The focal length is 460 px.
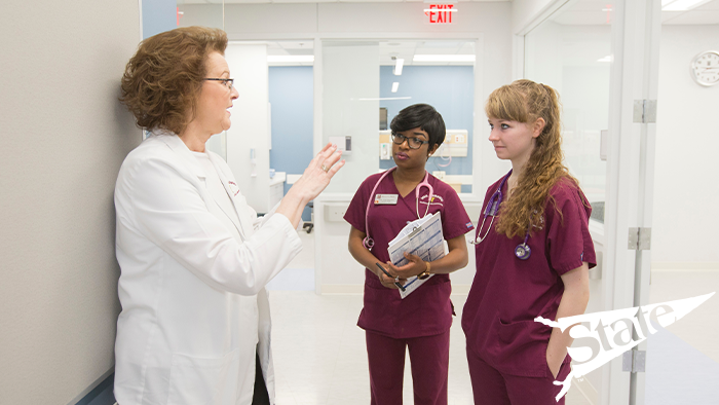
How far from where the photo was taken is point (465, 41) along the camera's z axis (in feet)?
14.9

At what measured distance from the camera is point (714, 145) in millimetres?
2391

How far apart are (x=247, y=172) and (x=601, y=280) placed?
5.52 metres

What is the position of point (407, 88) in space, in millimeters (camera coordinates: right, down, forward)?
(492, -1169, 4727)

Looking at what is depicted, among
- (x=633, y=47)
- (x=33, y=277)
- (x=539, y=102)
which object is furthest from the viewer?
(x=633, y=47)

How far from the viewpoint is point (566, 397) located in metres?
2.74

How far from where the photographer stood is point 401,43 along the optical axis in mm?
4562

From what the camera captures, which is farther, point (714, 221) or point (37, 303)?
point (714, 221)

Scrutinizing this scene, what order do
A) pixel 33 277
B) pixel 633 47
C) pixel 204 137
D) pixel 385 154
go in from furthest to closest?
pixel 385 154, pixel 633 47, pixel 204 137, pixel 33 277

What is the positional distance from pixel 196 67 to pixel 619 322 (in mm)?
2358

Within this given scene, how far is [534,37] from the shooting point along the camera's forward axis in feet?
13.0

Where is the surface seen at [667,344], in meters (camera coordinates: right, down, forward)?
(2.03, 0.94, 3.03)

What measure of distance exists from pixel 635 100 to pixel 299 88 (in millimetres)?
6824

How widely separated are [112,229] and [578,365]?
263 centimetres

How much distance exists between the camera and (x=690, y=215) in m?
2.69

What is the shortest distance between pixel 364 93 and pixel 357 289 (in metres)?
1.98

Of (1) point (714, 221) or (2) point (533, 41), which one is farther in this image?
(2) point (533, 41)

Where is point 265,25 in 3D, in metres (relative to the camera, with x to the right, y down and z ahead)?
(-0.92, -1.73, 4.48)

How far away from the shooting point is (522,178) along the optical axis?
4.76ft

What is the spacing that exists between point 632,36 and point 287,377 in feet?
8.92

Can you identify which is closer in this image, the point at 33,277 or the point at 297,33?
the point at 33,277

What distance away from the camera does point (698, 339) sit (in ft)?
9.55

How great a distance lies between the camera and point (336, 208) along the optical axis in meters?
4.57
